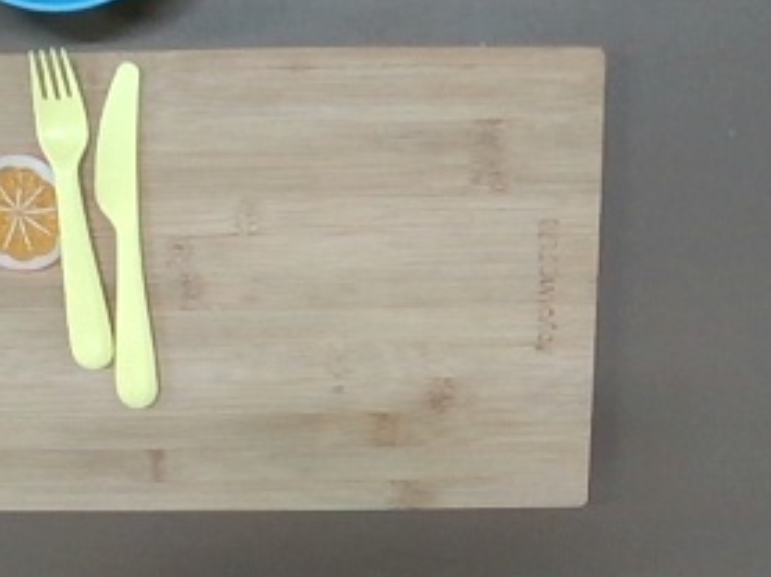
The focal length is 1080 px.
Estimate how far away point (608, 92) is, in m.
0.543
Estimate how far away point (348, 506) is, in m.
0.583
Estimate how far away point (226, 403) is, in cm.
56.9
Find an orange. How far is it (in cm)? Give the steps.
Pixel: (9, 209)
Edge pixels: (11, 156), (11, 267)
Size in pixels = 267 − 156 = 111 px
Physical size ≈ 5.5 cm
Depth = focal length × physical size / size in pixels = 1080 × 5.5 / 111 = 53.5 cm
